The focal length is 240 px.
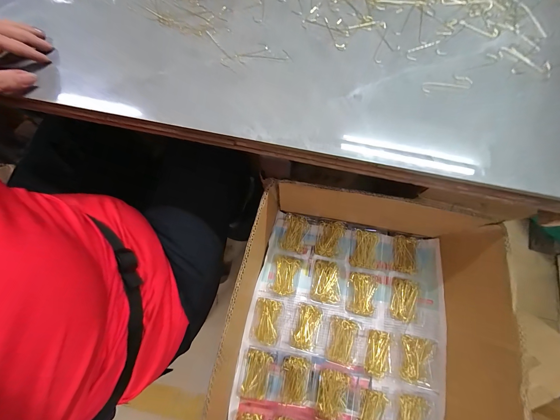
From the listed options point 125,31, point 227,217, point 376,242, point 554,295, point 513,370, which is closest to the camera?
point 513,370

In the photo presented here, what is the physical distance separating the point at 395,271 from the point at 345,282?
99 millimetres

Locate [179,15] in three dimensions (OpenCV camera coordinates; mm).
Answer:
(-135, -260, 319)

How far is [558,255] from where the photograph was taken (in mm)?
983

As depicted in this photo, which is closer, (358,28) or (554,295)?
(358,28)

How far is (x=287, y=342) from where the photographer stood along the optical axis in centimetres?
42.5

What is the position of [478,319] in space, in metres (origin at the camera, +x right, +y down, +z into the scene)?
(0.284, 0.157, 0.340)

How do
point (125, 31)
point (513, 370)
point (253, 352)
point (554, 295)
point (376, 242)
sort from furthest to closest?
point (554, 295)
point (376, 242)
point (253, 352)
point (125, 31)
point (513, 370)

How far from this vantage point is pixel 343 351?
40.8cm

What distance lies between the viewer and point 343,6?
32.1cm

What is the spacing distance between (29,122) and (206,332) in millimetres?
879

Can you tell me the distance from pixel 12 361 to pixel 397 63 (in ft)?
1.451

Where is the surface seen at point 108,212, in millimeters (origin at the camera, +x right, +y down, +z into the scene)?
(-247, 5, 344)

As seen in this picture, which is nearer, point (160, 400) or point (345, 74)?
point (345, 74)

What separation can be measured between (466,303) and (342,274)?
0.191 m

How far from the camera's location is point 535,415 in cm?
61.8

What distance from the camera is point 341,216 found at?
457 millimetres

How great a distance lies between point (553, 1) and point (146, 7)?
0.553m

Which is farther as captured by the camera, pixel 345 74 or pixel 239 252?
pixel 239 252

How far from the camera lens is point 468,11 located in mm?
317

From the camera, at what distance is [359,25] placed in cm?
31.2

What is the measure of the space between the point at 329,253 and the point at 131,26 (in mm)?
470

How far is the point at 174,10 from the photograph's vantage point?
0.320 metres
